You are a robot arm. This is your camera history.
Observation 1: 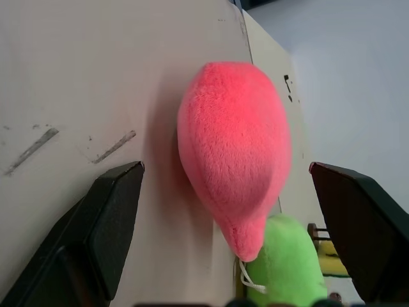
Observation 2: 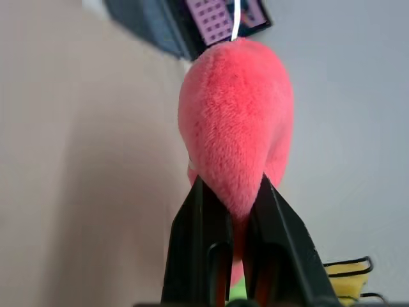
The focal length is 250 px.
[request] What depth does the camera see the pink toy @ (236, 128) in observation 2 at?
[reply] Approximately 6.2 cm
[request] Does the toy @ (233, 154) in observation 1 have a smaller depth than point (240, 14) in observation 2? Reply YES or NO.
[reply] YES
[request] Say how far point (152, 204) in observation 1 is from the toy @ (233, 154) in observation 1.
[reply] Approximately 4.4 cm
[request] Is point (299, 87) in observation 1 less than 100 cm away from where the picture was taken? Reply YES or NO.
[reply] YES
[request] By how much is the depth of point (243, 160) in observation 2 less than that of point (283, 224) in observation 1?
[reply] 12.5 cm
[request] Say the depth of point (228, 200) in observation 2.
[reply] Approximately 6.3 cm
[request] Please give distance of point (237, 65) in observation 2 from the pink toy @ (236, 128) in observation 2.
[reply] Approximately 1.9 cm
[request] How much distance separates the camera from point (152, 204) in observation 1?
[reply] Approximately 11.4 cm
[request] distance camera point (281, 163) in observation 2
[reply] Approximately 11.3 cm
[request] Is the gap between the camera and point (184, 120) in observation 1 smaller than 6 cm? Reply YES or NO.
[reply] NO
